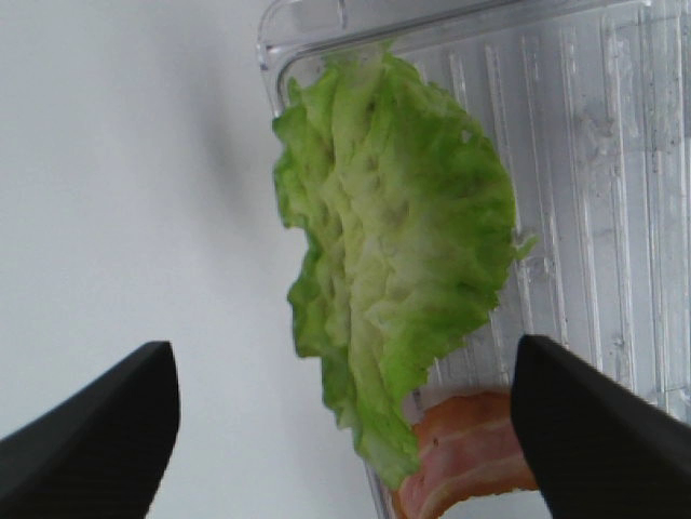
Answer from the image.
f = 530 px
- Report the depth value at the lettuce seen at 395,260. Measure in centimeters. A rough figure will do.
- 17 cm
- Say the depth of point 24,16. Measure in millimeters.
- 164 mm
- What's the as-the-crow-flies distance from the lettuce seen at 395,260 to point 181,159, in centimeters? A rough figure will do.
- 8 cm
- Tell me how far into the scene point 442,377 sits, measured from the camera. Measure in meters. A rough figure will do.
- 0.20 m
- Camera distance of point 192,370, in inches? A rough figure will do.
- 8 in
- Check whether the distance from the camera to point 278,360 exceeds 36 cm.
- no
